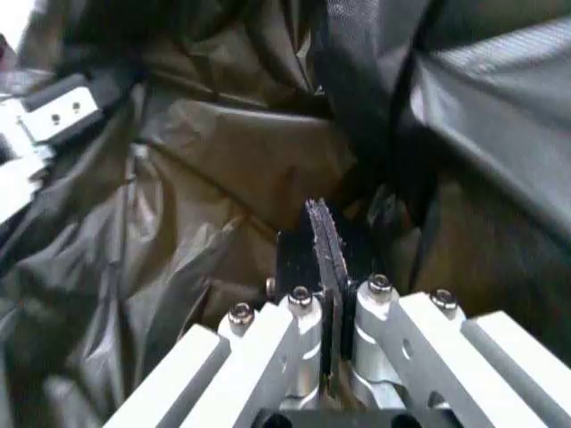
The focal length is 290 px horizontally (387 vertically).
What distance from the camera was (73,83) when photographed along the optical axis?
5.86 inches

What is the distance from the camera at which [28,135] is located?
5.38 inches

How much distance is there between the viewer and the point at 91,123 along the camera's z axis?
156 mm

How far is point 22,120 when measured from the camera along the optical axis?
13.5cm

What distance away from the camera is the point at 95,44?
153 mm

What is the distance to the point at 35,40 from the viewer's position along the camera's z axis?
14.1 cm

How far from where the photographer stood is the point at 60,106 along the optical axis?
14.5 cm

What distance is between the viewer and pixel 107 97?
0.524 feet

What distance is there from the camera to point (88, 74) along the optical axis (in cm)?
15.5
